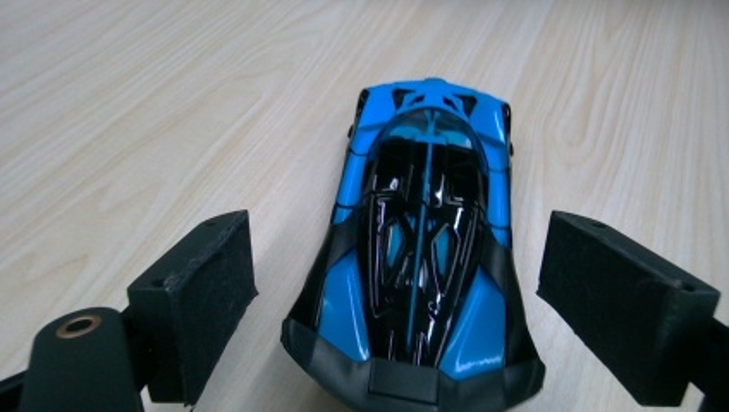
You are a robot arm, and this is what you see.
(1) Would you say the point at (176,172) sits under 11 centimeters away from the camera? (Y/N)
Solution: N
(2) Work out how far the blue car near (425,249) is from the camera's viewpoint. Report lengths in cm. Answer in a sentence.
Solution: The range from the camera to the blue car near (425,249) is 11.0 centimeters.
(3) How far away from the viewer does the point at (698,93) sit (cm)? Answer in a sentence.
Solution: The estimated depth of the point at (698,93) from the camera is 19.4 centimeters.
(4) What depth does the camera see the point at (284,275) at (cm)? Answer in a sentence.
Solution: The camera depth at the point at (284,275) is 14.5 centimeters.
